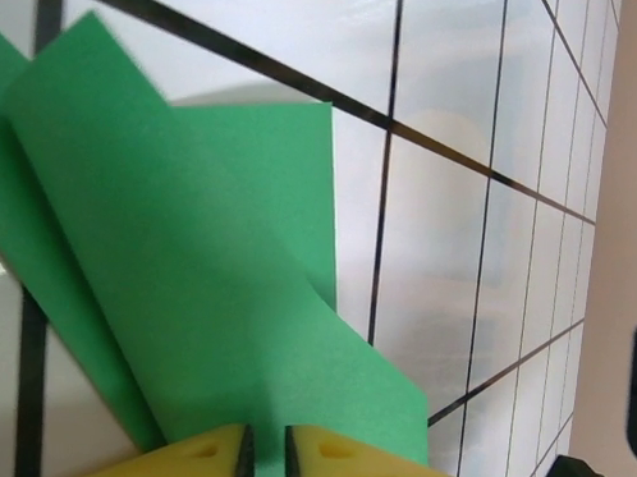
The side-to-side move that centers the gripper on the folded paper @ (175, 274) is 0.5 inches to the left.
